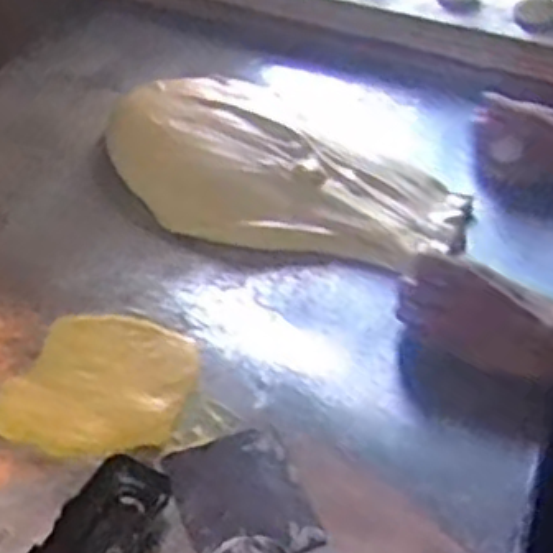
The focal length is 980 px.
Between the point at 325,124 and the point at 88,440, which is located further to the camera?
the point at 325,124

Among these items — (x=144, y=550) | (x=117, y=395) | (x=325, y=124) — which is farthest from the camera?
(x=325, y=124)

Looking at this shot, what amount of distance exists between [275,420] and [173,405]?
0.076 m

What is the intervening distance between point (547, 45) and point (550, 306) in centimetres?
45.1

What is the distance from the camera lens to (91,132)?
3.243ft

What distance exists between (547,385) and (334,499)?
190 millimetres

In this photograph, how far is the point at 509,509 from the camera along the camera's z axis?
699 mm

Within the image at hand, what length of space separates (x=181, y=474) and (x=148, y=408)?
0.059m

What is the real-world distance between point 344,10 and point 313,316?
0.480 meters

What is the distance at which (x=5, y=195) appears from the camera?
0.919 meters

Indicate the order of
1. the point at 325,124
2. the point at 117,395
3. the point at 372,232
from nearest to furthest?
the point at 117,395 < the point at 372,232 < the point at 325,124

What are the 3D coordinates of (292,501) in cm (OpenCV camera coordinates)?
(1.0, 15.4, 68.9)

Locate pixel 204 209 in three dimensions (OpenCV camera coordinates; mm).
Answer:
(-65, -61, 889)

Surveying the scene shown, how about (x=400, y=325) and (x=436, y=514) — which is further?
(x=400, y=325)

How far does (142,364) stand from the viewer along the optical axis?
75.0 cm

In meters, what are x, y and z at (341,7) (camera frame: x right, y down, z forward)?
(0.077, -0.317, 1.143)

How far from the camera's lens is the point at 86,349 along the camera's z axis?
29.92 inches

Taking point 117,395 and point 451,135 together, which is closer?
point 117,395

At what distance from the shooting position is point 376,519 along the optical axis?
27.19 inches

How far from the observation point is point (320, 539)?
674 mm

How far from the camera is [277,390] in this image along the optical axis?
75.2 cm

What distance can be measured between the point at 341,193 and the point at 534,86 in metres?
0.342

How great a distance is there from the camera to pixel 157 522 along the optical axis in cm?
67.0
